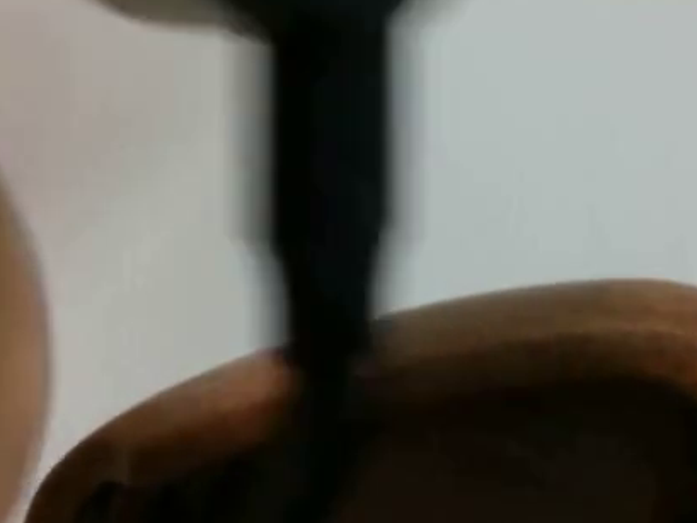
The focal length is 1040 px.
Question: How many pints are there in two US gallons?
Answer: 16 pints

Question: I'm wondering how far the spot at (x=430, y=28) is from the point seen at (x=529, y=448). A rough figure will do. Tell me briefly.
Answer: Best guess: 29 cm.

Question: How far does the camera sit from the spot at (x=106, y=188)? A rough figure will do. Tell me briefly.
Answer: Close to 32 cm.

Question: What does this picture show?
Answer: It is a blurry close-up of a dark, vertical shape in front of a brown, curved-edged object, with a pale surface behind.

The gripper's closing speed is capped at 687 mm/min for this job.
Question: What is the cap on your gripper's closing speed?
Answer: It is capped at 687 mm/min.

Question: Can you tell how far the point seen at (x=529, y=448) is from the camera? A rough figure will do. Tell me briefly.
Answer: Close to 12 cm.

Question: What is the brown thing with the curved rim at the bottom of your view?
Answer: I can't tell for sure, but it looks like a hollow object with a rounded brown rim and a dark inside.

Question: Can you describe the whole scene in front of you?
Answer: A dark, out-of-focus bar comes down from the top and overlaps a brown object with a rounded rim and a dark interior. The background is a plain, pale grey-white surface. A tan curved shape shows at the left edge, and part of another shape is visible at the top.

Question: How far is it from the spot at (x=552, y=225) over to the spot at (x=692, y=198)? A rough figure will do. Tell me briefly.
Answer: Roughly 10 cm in a straight line.

